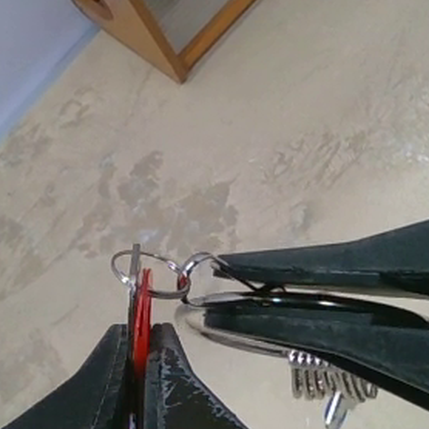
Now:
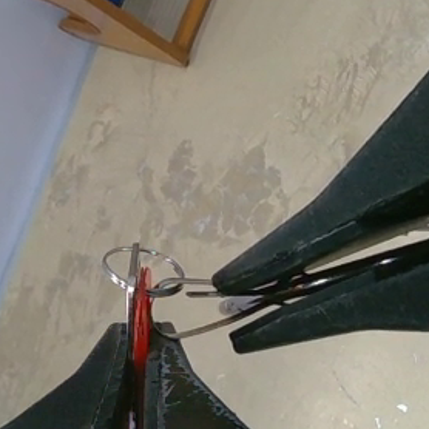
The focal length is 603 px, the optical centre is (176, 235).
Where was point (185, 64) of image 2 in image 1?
[182, 80]
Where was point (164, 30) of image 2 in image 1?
[174, 41]
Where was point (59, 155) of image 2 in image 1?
[24, 117]
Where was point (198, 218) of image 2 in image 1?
[145, 228]
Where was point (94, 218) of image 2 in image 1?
[41, 191]
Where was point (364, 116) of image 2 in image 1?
[332, 191]
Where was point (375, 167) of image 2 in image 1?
moved
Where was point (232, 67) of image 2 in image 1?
[225, 101]
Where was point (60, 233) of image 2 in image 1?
[0, 194]
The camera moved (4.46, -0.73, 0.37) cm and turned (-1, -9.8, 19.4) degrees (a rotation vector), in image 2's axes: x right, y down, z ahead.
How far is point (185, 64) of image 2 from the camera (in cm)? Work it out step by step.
Same point in image 1: (182, 80)
Lens distortion: small
Without the rotation = (182, 80) rotated by (1, 9.8, -19.4) degrees = (230, 57)
Disparity in x = 230 - 185 = 45 px
Pixels from centre = 230 - 176 = 54 px
Depth = (focal length * move right - pixels from centre * move ahead) / disparity = (603 * 4.46 - 54 * 0.37) / 45 = (2689.38 - 19.98) / 45 = 2669.4 / 45 = 59.3 cm
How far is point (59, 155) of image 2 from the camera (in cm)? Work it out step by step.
Same point in image 1: (24, 117)
Lens distortion: small
Without the rotation = (24, 117) rotated by (1, 9.8, -19.4) degrees = (97, 149)
Disparity in x = 97 - 59 = 38 px
Pixels from centre = 97 - 176 = -79 px
Depth = (focal length * move right - pixels from centre * move ahead) / disparity = (603 * 4.46 - (-79) * 0.37) / 38 = (2689.38 - (-29.23)) / 38 = 2718.61 / 38 = 71.5 cm
